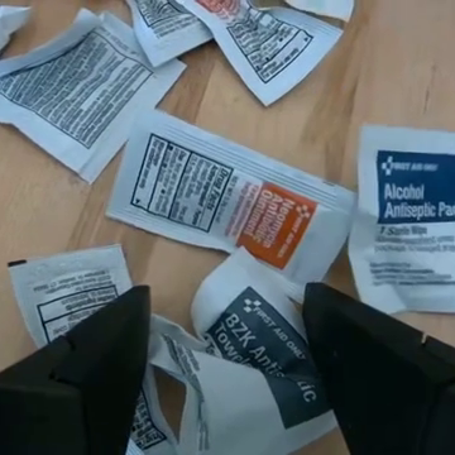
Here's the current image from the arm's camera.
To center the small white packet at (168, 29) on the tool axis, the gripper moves 0.017 meters to the left and 0.070 meters up.
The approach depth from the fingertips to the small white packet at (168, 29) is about 0.053 meters.
